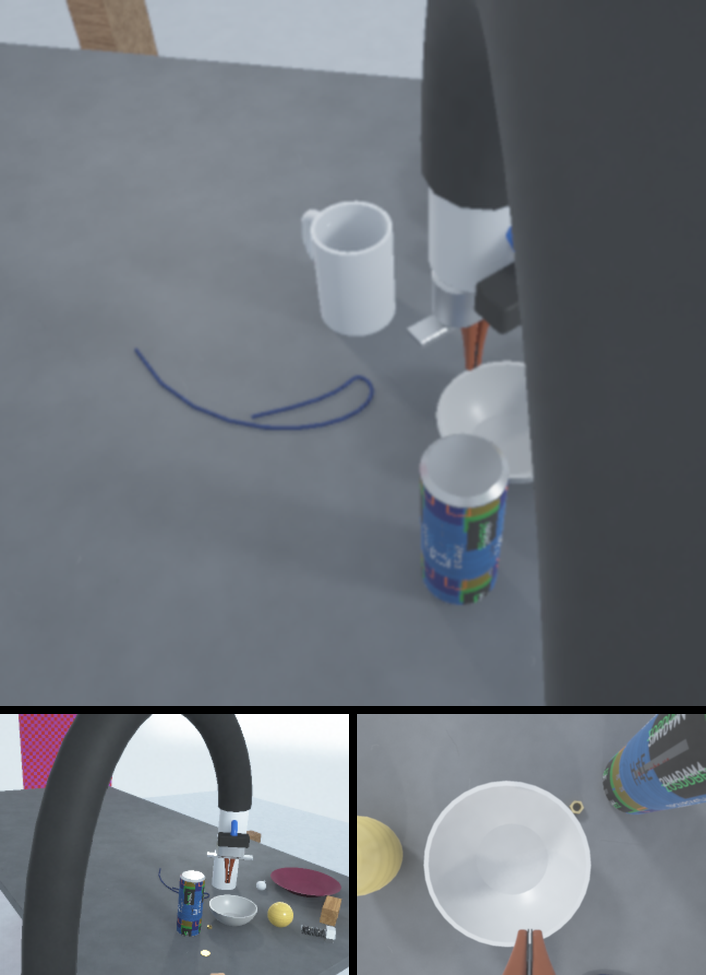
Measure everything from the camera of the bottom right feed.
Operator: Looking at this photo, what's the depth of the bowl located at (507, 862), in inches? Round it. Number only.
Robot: 7
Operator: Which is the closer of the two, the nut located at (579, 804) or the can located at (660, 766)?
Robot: can
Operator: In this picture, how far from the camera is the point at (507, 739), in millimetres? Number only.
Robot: 186
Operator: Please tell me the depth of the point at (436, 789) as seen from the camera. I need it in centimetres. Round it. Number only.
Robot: 19
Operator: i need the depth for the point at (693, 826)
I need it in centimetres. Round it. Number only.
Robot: 19
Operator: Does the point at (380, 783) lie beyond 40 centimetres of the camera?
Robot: No.
